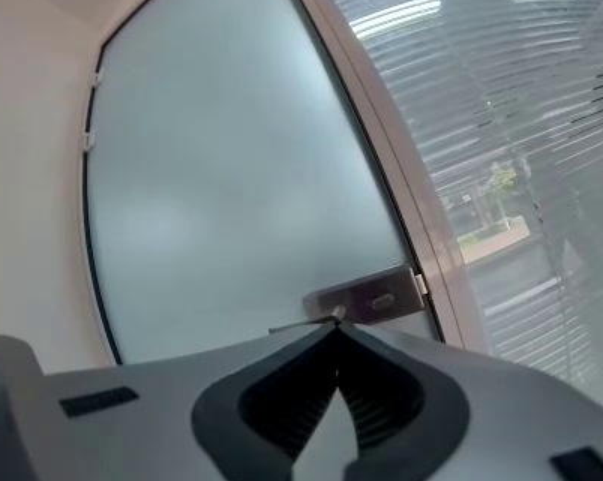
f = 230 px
For this image, determine the depth of the spot at column 186, row 21. Tell me briefly.
Answer: Estimated at 47.4 cm.
Camera-to-spot at column 534, row 294 range? Tell me briefly.
Answer: Maybe 23.7 cm.
How far does the spot at column 347, row 15 lie from the point of view of this shot? Tell me briefly.
Answer: Close to 29.8 cm.
what is distance of the spot at column 338, row 264 to the camera
Tell me briefly.
Answer: 35.1 cm from the camera.
Not the pixel distance, the real one: how far is the spot at column 497, row 271 from the spot at column 341, row 119? Answer in a sentence.
Answer: It's about 34.4 cm.
What's the z-distance of the spot at column 297, row 177 from the camera? Answer in a sentence.
Answer: Its depth is about 36.6 cm.
From this vantage point, how far off is the spot at column 497, row 271? Tell me briefly.
Answer: 25.7 cm, roughly.
Need depth of the spot at column 341, row 119 from the camera. Tell me briefly.
Answer: 33.5 cm or so.
